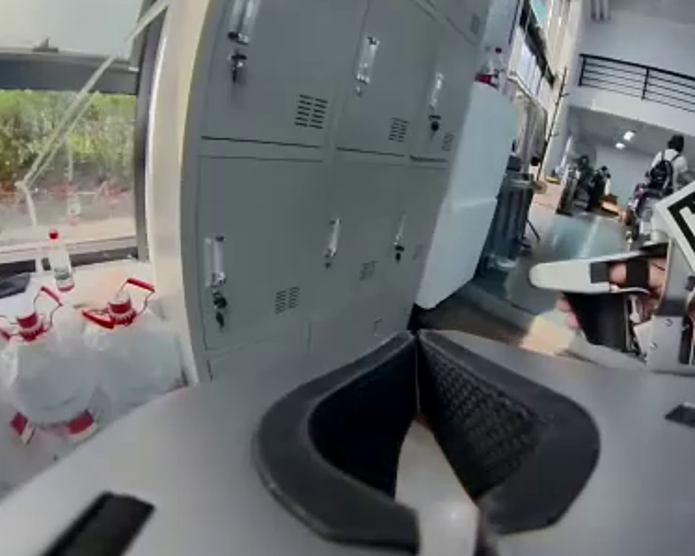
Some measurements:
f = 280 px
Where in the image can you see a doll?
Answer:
I don't see any doll in this image.
